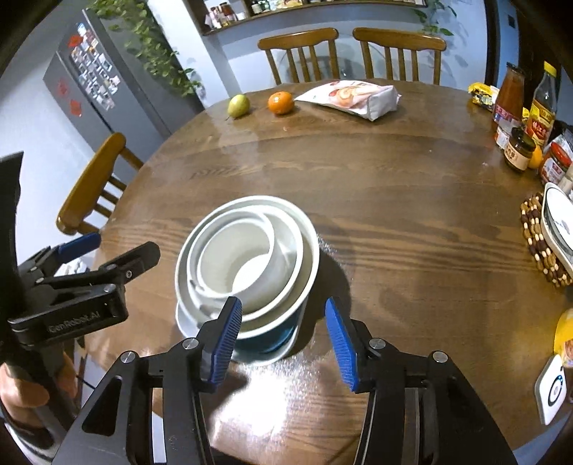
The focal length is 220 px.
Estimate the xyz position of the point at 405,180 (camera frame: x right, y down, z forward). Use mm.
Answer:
(172, -92, 271)

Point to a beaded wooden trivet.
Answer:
(541, 240)

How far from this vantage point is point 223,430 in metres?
0.171

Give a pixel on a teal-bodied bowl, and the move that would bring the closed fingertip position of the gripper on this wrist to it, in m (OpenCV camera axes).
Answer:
[265,343], offset (-0.018, 0.052, 0.054)

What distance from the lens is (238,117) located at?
1.662 feet

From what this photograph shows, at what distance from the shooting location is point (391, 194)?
26.5 centimetres

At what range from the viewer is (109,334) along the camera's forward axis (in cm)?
27.4

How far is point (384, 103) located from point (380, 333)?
1.284 ft

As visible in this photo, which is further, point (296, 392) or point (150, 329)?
point (150, 329)

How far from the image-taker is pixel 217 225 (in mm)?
211

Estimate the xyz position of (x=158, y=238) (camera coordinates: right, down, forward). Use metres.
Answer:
(-0.225, -0.011, 0.347)

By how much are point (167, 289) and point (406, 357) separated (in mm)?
309

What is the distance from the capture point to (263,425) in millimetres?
169

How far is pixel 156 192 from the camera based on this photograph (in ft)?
1.414

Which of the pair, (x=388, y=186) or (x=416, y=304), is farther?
(x=388, y=186)

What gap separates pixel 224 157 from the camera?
41.2 centimetres

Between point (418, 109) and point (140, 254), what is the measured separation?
0.545 meters

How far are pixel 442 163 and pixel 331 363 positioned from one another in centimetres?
32.9

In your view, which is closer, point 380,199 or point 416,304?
point 416,304
